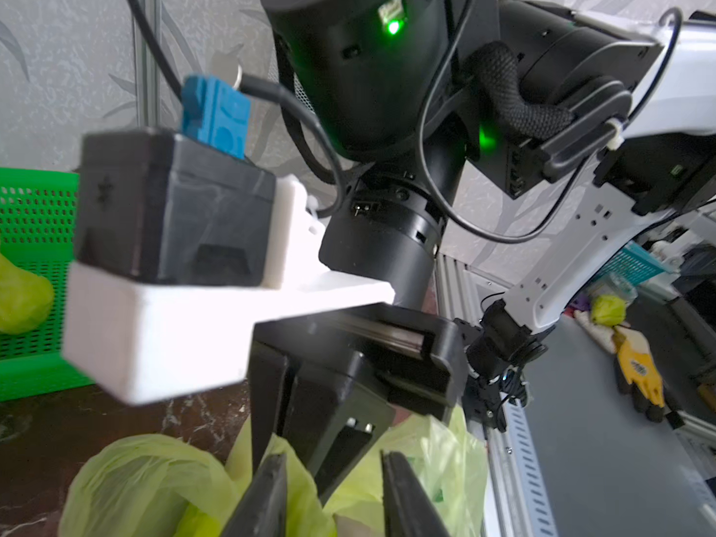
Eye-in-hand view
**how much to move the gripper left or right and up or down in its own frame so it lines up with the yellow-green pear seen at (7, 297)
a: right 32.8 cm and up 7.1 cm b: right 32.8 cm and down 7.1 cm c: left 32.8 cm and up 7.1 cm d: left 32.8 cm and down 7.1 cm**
d

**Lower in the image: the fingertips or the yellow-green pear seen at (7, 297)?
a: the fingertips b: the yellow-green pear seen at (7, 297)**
a

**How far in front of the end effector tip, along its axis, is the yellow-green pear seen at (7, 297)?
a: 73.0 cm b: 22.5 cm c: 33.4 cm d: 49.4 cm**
b

